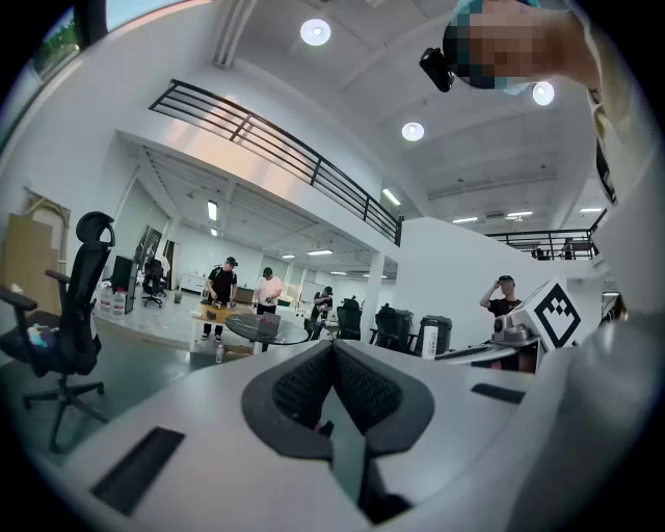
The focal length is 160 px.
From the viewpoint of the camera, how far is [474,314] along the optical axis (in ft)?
8.904

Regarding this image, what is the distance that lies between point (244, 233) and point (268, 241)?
0.929 m

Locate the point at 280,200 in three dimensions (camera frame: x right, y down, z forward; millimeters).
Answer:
(-793, -994, 2285)

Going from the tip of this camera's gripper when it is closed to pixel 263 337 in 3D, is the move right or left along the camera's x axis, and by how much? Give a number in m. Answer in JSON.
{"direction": "left", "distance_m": 0.547}

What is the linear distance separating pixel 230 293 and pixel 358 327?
254.2 cm

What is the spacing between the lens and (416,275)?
12.730 feet

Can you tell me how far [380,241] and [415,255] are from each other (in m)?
1.159

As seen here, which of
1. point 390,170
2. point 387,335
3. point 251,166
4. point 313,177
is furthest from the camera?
point 390,170

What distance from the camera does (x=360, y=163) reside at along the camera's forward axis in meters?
3.906

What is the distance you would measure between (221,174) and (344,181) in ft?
8.141

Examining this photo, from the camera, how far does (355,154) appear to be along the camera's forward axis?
3.798m

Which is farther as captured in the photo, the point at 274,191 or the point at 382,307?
the point at 382,307

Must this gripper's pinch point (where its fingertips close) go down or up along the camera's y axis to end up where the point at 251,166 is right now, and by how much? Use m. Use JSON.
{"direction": "up", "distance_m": 1.431}

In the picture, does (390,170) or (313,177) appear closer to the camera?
(313,177)

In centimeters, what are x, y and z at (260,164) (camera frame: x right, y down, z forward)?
(-102.9, -144.6, 195.6)

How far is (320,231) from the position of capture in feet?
12.262

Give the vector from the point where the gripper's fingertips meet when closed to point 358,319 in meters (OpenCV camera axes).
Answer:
(0.458, 0.877, 2.401)

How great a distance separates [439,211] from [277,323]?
7.944 meters

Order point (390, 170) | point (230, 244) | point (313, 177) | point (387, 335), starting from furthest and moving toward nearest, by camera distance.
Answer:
point (230, 244), point (390, 170), point (313, 177), point (387, 335)

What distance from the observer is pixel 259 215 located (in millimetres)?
3510

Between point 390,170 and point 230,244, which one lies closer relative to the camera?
point 390,170

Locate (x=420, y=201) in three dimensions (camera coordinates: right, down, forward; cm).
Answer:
(348.5, -245.4, 542.3)

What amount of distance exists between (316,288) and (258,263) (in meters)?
2.963

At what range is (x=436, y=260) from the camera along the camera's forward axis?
11.765 feet

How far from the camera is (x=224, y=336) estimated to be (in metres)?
3.097

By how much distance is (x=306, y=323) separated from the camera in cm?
306.0

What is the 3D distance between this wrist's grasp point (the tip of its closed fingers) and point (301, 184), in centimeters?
271.3
